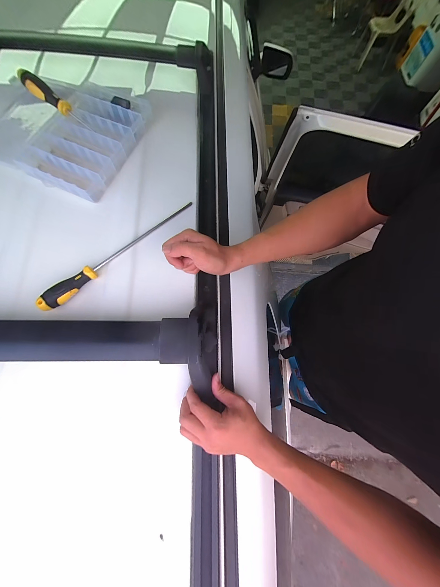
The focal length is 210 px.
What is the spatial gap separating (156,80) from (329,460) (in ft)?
8.459

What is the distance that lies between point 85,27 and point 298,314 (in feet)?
6.287

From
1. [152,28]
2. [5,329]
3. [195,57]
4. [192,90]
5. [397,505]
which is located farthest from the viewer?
[152,28]

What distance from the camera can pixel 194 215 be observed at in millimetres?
479

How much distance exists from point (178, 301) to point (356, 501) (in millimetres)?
412

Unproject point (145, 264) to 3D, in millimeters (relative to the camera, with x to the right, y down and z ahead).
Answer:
(-157, -63, 448)

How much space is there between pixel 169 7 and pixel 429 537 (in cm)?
211.0

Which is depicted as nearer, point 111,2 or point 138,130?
point 138,130

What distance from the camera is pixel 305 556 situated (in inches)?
62.14

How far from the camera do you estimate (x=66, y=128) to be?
0.464m

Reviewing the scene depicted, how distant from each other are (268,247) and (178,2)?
64.38 inches

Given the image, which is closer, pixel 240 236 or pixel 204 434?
pixel 204 434

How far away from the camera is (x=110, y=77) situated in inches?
22.41

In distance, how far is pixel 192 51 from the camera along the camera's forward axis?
52.4 cm

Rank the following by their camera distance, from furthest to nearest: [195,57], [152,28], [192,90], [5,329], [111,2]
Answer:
[152,28] > [111,2] > [192,90] > [195,57] > [5,329]

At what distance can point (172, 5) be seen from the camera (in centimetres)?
112.0

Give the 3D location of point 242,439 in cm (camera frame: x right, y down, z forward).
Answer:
(3.5, 22.3, 32.1)

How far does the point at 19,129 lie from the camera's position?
47.7 centimetres

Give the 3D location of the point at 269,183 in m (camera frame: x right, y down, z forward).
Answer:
(0.298, -0.657, 1.262)

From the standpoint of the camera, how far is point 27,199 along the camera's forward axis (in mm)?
455

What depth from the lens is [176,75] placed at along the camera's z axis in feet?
1.830

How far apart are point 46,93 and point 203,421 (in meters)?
0.714

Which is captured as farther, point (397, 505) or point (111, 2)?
point (111, 2)
